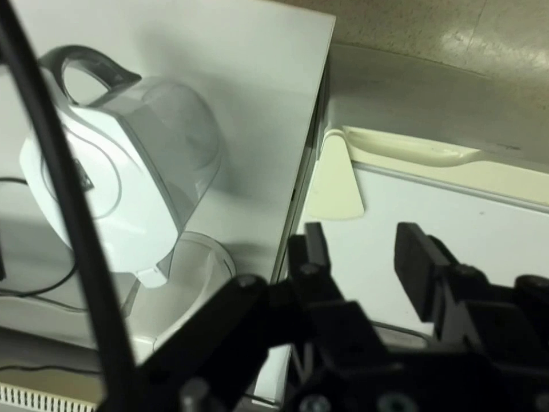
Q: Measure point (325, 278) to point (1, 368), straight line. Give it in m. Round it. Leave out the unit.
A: 0.96
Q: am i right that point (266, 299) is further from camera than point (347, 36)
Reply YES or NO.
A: NO
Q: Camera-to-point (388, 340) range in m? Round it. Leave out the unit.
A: 0.58
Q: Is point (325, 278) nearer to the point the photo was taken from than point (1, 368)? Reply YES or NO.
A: YES
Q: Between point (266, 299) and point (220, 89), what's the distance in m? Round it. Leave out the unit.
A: 0.61
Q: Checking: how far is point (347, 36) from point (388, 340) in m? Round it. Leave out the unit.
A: 1.16
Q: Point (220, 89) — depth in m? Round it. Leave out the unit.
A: 0.68
